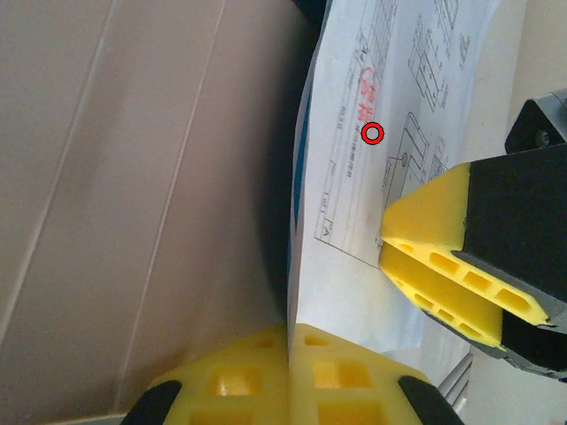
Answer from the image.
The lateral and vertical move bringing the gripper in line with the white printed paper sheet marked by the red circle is 3 centimeters right and 4 centimeters up.
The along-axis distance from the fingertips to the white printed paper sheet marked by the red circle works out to 7 centimeters.
